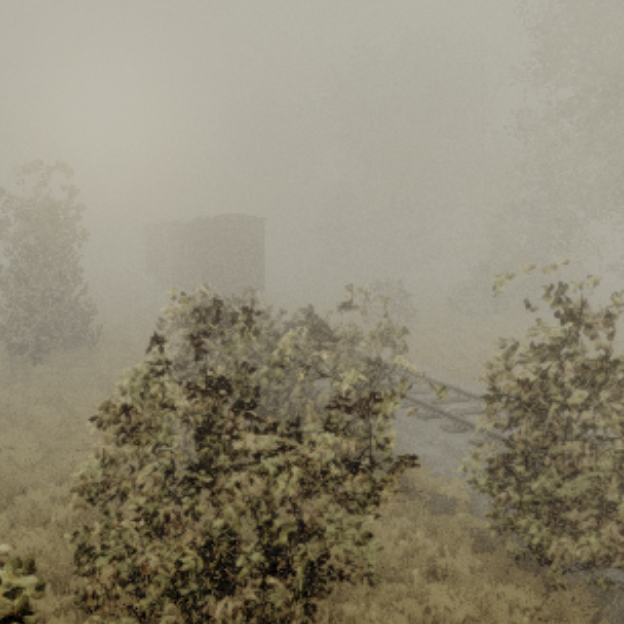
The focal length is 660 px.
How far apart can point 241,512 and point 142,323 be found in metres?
28.4

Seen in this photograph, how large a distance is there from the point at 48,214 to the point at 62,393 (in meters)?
9.00

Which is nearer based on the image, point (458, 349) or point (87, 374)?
point (87, 374)

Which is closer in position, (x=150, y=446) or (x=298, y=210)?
(x=150, y=446)

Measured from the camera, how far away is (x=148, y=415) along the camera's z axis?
20.1 feet

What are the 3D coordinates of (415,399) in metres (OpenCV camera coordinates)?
(2.38, 2.21, 16.67)

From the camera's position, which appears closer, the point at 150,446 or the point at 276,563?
the point at 276,563

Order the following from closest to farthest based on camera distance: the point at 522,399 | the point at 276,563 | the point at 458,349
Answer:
the point at 276,563
the point at 522,399
the point at 458,349

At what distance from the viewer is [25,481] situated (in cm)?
1165

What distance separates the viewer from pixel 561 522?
8.88m

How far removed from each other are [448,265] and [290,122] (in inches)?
872

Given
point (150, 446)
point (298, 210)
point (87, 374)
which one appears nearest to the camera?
point (150, 446)

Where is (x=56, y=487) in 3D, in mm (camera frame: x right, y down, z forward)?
(-4809, 3300, 11446)

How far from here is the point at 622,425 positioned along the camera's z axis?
331 inches

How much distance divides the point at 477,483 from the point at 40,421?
39.3 ft

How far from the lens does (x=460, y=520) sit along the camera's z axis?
1098cm

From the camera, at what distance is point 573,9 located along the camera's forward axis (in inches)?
1149

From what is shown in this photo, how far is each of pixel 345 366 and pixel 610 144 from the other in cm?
1851

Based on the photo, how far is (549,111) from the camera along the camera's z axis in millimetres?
30950

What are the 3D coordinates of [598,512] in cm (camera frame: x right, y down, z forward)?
(317, 233, 805)
